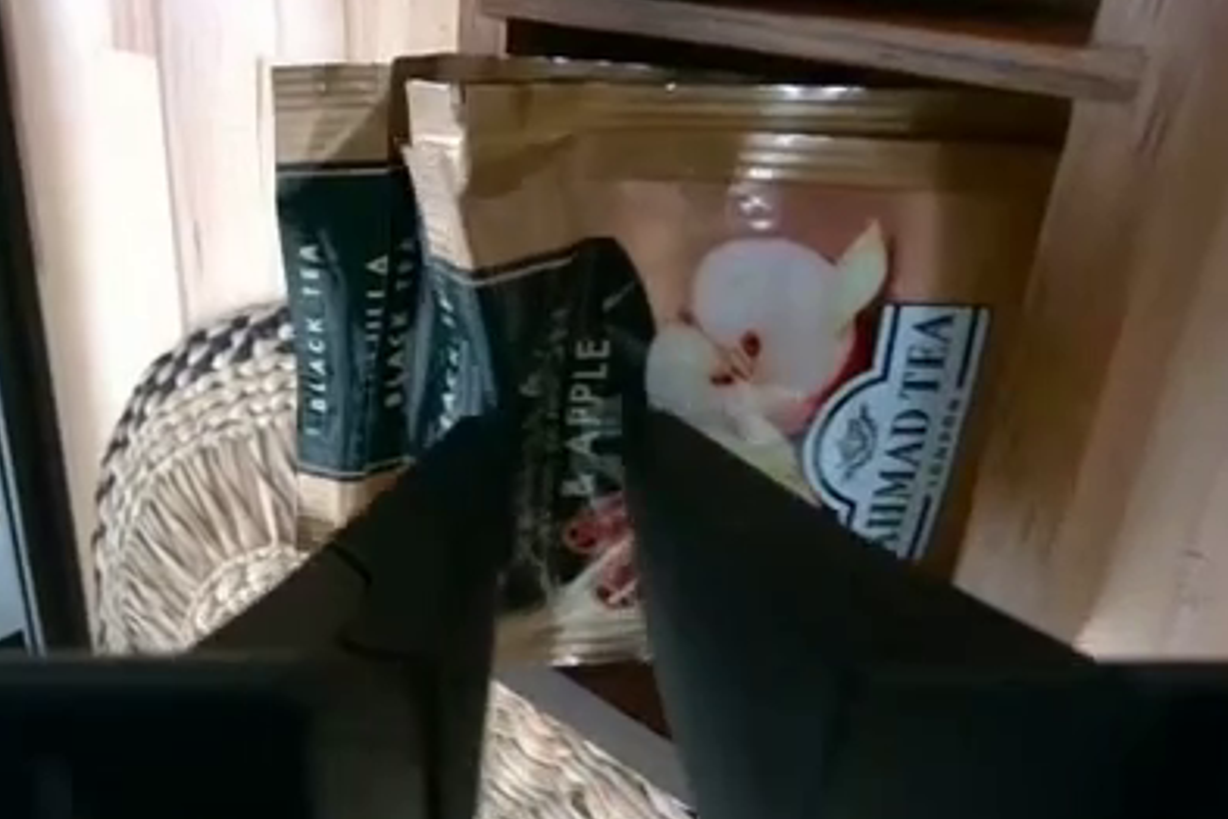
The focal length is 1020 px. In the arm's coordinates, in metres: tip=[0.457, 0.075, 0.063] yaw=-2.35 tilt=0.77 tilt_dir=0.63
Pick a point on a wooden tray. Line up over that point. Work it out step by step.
Wooden tray: at (1223, 185)
Where the gripper would land: (570, 464)
Offset right in the image ≈ 0.046 m
Offset up in the image ≈ 0.029 m
Image right, in the arm's axes = (cos(yaw), sin(yaw)) = (cos(-2.35), sin(-2.35)) = (-0.703, -0.711)
Image up, in the arm's axes = (-sin(yaw), cos(yaw)) = (0.711, -0.703)
Move = offset right × image right + offset up × image up = 0.046 × (-0.703, -0.711) + 0.029 × (0.711, -0.703) = (-0.012, -0.053) m
Target = tip + move = (0.457, 0.075) + (-0.012, -0.053) = (0.445, 0.022) m
Distance to move = √((-0.012)² + (-0.053)²) = 0.054 m
Lined up before moving (within 0.02 m)? 0.054 ≥ 0.02, so no
